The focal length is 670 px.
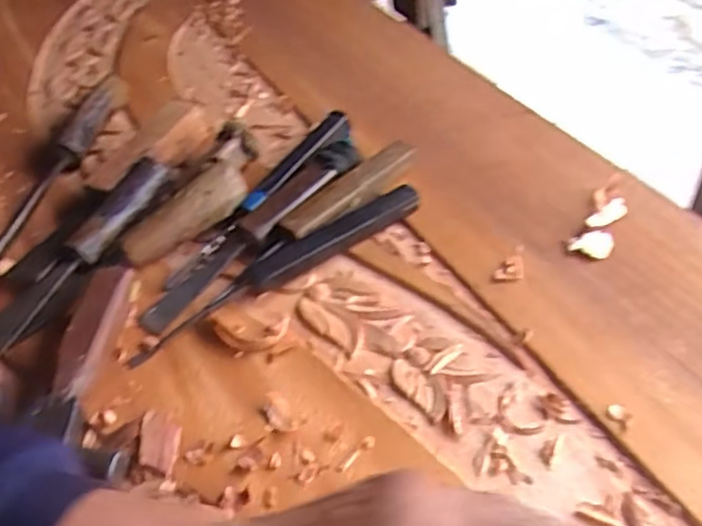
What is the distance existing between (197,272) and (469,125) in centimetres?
28.0

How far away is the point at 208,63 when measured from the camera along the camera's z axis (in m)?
0.733

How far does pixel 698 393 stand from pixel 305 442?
23.2 centimetres

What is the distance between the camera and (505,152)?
1.877ft

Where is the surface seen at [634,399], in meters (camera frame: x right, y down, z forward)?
(0.165, 0.080, 0.396)

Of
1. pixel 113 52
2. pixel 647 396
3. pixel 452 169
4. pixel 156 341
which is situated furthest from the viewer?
pixel 113 52

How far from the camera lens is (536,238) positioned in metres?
0.498

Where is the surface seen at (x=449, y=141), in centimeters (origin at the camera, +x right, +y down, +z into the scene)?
(8.7, -10.8, 59.8)

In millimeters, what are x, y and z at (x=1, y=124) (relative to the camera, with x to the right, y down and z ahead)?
(-346, -137, 661)

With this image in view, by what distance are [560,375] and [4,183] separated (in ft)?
1.598

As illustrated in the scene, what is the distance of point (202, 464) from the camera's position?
38.3 centimetres

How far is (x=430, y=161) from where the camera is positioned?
56.6cm

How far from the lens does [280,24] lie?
0.813m

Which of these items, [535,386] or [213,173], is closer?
[535,386]

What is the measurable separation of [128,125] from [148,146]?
4.70 inches

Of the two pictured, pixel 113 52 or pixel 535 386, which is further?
pixel 113 52

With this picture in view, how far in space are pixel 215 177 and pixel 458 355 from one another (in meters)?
0.224

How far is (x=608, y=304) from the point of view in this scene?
1.478 ft

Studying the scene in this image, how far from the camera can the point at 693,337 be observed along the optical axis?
42.9 centimetres

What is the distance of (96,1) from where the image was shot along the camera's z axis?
0.857 meters

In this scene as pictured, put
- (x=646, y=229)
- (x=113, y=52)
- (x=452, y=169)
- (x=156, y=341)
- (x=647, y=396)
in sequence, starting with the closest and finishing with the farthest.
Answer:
(x=647, y=396)
(x=156, y=341)
(x=646, y=229)
(x=452, y=169)
(x=113, y=52)

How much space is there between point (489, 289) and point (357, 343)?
0.102 metres
